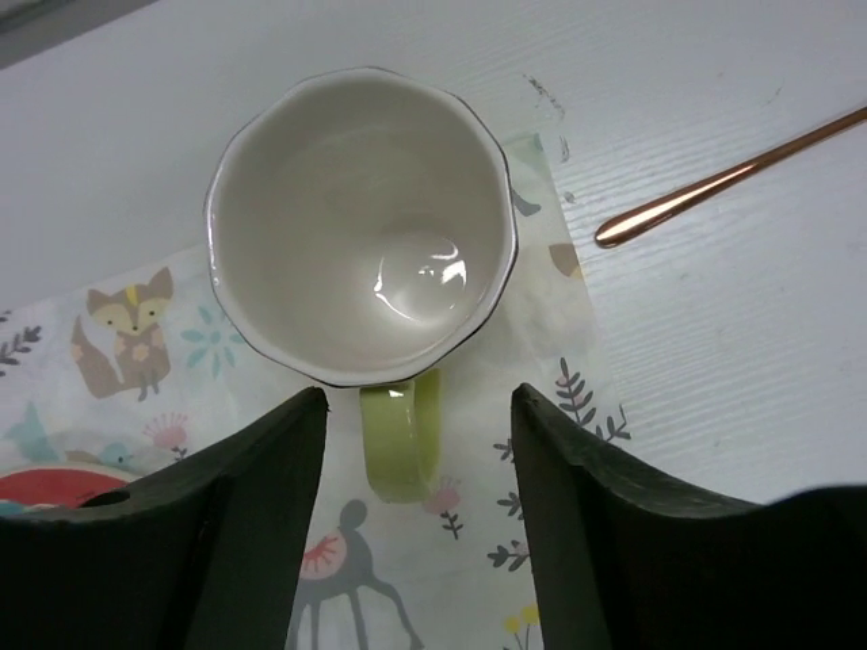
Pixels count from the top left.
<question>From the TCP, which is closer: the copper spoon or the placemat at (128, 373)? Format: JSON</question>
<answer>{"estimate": "copper spoon"}</answer>
